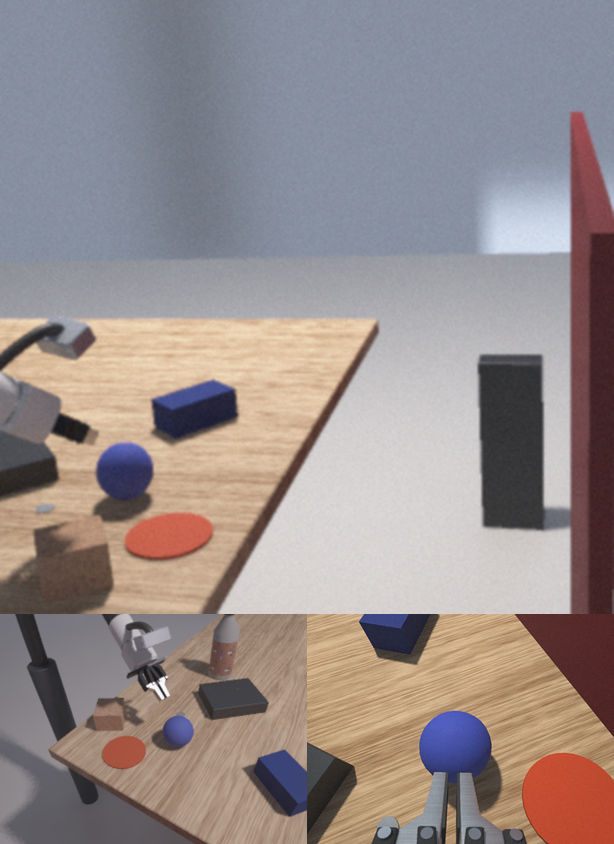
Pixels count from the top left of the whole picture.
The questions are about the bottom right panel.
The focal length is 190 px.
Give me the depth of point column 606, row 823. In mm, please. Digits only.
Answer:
175
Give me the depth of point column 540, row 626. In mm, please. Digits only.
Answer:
755
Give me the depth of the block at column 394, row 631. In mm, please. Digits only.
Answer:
245
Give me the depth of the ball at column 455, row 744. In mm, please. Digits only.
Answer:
148
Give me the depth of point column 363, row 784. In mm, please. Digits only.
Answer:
203
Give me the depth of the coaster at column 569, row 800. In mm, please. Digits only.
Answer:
185
